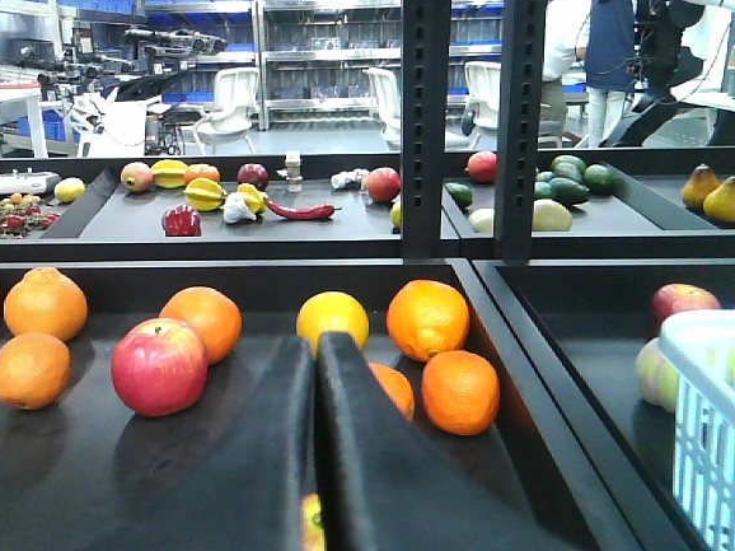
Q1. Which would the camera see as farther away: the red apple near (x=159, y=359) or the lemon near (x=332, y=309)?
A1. I think the lemon.

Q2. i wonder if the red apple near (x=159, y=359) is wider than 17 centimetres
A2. No

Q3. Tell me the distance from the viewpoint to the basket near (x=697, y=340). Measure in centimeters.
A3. Close to 48.0 centimetres.

